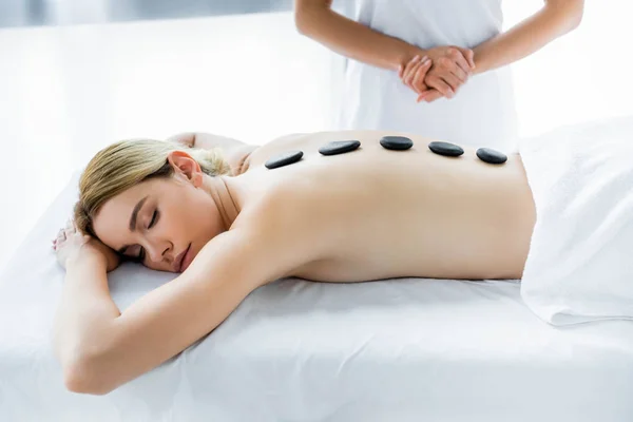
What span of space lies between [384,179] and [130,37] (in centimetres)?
185

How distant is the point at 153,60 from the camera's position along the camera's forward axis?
2826 millimetres

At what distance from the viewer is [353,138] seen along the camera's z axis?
1477mm

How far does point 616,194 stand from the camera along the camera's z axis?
1.22 meters

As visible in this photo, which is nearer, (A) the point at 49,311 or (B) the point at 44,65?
(A) the point at 49,311

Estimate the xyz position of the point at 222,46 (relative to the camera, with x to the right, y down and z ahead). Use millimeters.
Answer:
(-364, -632, 2805)

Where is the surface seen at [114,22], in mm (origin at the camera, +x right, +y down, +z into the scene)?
(-780, -727, 2809)

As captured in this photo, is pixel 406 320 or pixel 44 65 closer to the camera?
pixel 406 320

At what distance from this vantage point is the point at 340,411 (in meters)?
1.14

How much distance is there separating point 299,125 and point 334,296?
146cm

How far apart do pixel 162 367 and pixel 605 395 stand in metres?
0.67

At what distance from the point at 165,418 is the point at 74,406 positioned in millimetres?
156

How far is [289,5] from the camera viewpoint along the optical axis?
2670 millimetres

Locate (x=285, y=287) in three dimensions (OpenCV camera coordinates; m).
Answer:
(-0.06, 0.14, 1.32)

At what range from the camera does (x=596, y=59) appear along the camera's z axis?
8.27 feet

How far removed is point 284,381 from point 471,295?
37 cm

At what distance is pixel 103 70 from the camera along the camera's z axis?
280 centimetres

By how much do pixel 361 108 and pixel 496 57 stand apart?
13.8 inches

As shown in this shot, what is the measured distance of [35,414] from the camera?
3.92ft

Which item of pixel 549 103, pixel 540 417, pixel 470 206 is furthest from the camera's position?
pixel 549 103

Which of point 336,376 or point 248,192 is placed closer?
point 336,376

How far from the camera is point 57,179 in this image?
2.55 m

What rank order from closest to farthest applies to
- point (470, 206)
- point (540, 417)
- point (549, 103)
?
point (540, 417)
point (470, 206)
point (549, 103)
